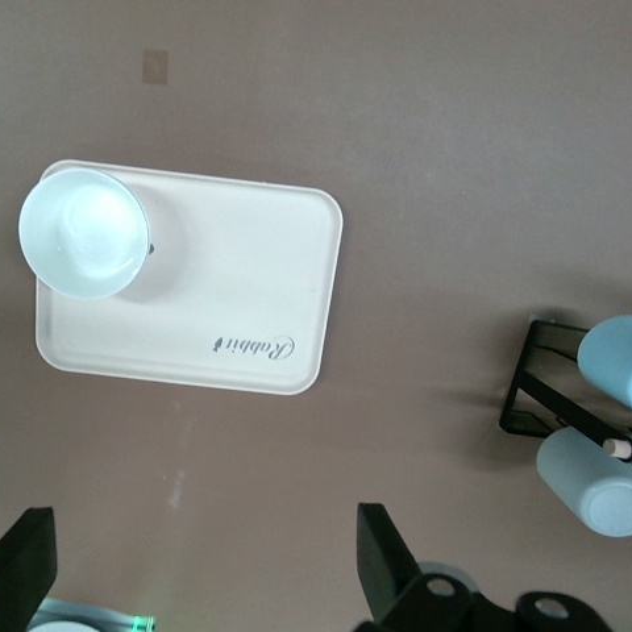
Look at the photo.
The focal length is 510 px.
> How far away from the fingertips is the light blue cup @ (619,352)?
418 mm
